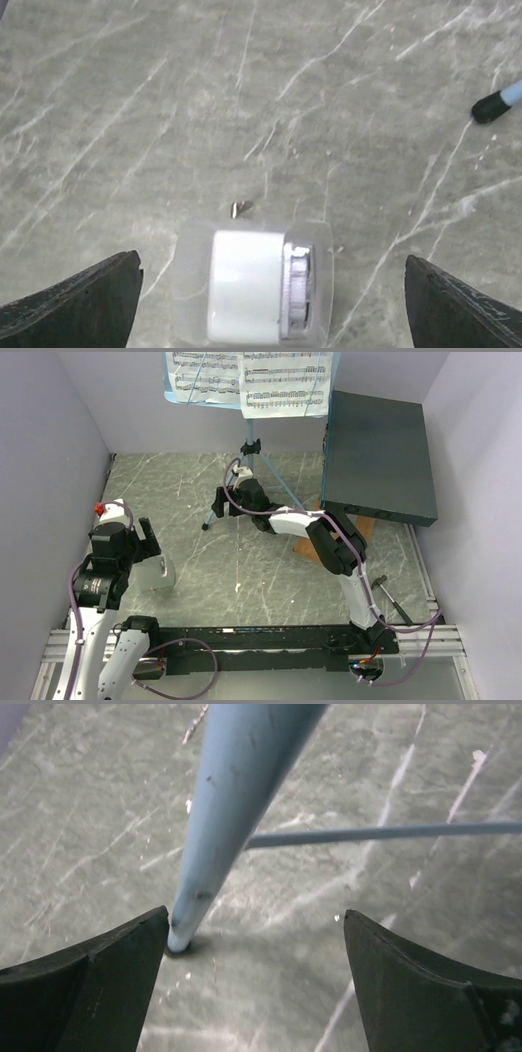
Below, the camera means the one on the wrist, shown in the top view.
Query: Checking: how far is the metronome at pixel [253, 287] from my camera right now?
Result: 15.5 cm
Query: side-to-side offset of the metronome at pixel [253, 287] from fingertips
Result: left: 0.6 cm
